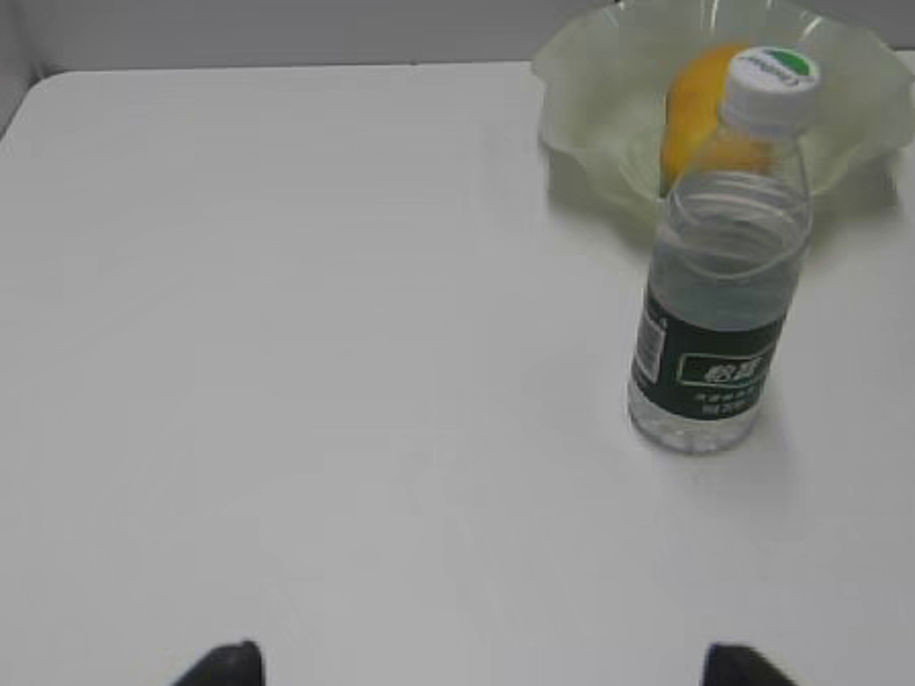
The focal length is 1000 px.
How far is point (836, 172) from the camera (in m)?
0.521
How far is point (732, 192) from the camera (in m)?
0.362
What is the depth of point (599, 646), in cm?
38.5
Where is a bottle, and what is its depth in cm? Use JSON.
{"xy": [738, 209], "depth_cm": 36.2}
